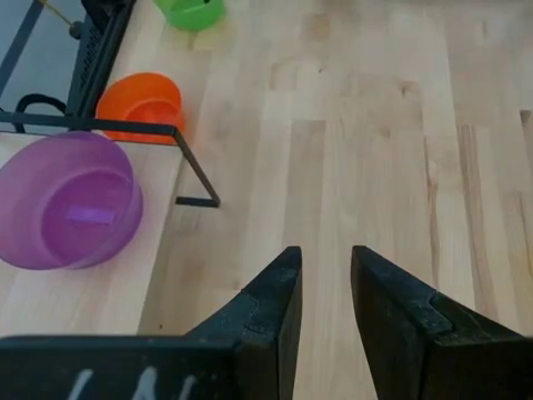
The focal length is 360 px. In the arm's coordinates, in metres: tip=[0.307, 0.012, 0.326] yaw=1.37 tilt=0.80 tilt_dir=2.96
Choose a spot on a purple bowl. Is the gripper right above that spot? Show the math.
Purple bowl: at (63, 200)
Going straight down, the gripper lands at: (313, 345)
Offset right in the picture ≈ -0.226 m
Offset up in the picture ≈ 0.111 m
Picture right, in the arm's axes = (cos(yaw), sin(yaw)) = (cos(1.37), sin(1.37)) = (0.199, 0.980)
Picture up, in the arm's axes = (-sin(yaw), cos(yaw)) = (-0.980, 0.199)
Move = offset right × picture right + offset up × picture up = -0.226 × (0.199, 0.980) + 0.111 × (-0.980, 0.199) = (-0.154, -0.199) m
New position = tip + move = (0.307, 0.012) + (-0.154, -0.199) = (0.153, -0.187) m
Length of the move = √((-0.154)² + (-0.199)²) = 0.252 m
Lined up (within 0.02 m)? 0.252 ≥ 0.02, so no
